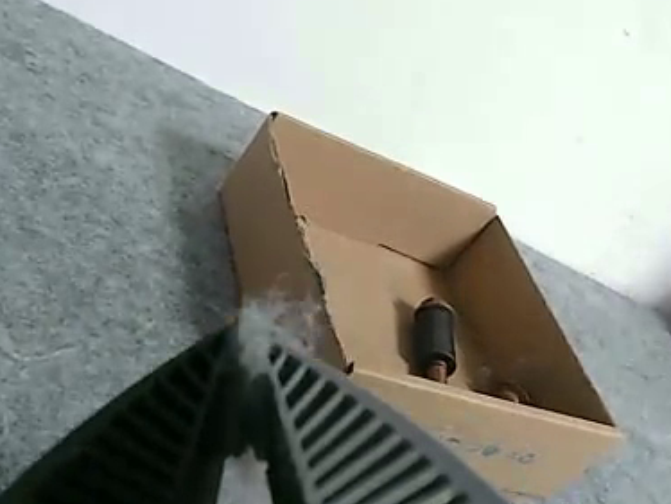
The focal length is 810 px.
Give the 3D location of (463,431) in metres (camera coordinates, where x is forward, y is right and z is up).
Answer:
(0.315, 0.049, -0.069)

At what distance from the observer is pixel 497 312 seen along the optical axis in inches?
17.12

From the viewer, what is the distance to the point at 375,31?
18.68 inches

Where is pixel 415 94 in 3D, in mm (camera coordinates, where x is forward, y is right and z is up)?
(509, 50, 99)

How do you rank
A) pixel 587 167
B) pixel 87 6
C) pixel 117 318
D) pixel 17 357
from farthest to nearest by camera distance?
pixel 587 167 > pixel 87 6 > pixel 117 318 > pixel 17 357

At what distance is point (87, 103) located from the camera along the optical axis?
380 mm

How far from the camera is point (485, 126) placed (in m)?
0.53

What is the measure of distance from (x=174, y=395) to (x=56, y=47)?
333 millimetres

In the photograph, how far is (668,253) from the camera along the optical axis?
64.7 centimetres

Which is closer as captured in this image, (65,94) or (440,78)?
(65,94)

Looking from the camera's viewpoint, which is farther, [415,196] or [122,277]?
[415,196]

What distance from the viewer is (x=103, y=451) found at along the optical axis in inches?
3.92

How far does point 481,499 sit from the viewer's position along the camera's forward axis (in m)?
0.09

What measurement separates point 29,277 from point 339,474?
8.39 inches

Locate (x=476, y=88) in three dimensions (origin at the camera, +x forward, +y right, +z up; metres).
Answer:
(0.514, 0.089, 0.103)

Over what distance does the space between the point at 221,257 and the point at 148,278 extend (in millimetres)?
47

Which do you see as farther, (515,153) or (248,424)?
(515,153)

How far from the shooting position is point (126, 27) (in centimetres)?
44.2

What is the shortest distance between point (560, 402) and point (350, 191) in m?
0.14

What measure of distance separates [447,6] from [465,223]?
0.424 feet

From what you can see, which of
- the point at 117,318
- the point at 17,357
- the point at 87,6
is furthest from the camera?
the point at 87,6

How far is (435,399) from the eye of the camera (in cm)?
29.2

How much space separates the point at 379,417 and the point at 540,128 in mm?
467
